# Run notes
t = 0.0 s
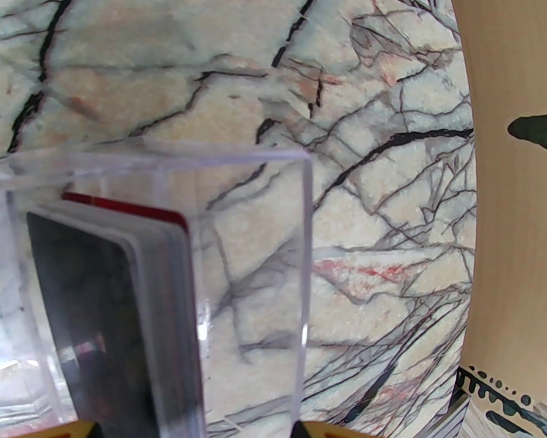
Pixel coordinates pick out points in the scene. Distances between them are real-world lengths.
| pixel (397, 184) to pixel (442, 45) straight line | 9.4 centimeters |
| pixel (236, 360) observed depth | 17.3 centimeters |
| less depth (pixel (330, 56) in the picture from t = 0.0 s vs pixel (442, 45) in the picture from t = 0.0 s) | pixel (330, 56) in the picture from t = 0.0 s |
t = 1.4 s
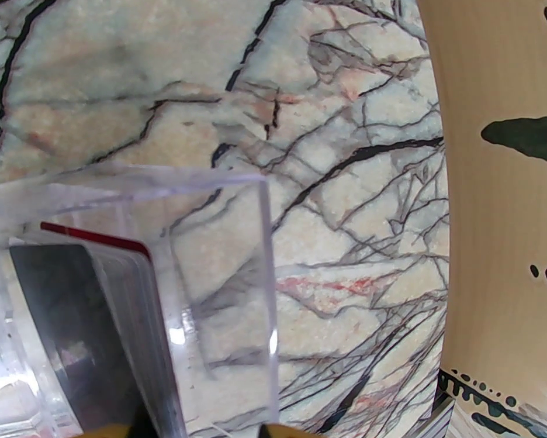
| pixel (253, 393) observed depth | 19.3 centimeters |
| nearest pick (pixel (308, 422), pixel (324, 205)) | pixel (324, 205) |
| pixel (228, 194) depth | 16.1 centimeters |
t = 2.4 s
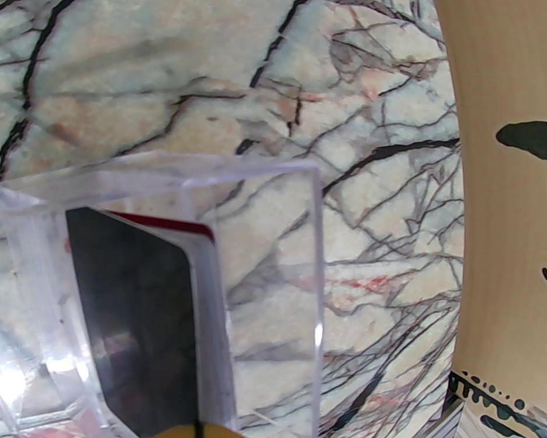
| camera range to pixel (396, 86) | 19.8 centimeters |
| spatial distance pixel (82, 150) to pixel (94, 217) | 3.6 centimeters |
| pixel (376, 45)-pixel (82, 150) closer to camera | pixel (82, 150) |
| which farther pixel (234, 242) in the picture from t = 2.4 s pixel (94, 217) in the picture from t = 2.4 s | pixel (234, 242) in the picture from t = 2.4 s |
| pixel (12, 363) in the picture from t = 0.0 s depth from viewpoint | 12.0 centimeters |
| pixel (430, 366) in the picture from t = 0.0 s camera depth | 27.5 centimeters |
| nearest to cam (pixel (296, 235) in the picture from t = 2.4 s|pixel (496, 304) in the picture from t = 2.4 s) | pixel (296, 235) in the picture from t = 2.4 s |
